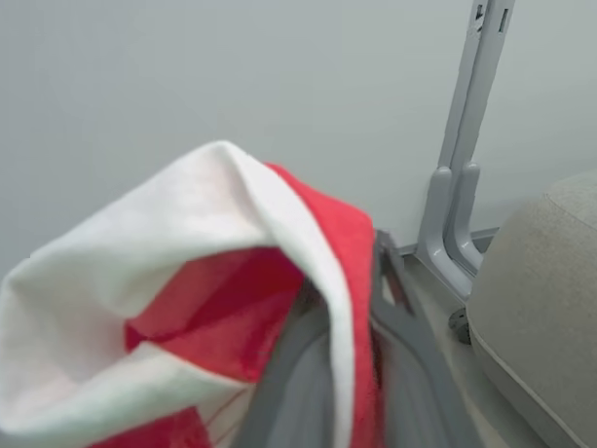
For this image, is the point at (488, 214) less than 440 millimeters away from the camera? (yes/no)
No.
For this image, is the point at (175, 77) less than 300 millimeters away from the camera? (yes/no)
No.
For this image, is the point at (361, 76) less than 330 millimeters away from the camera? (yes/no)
No.
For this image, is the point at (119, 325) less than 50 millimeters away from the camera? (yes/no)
No.
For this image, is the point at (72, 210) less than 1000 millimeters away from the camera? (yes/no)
Yes.
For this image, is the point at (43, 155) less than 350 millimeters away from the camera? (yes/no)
No.
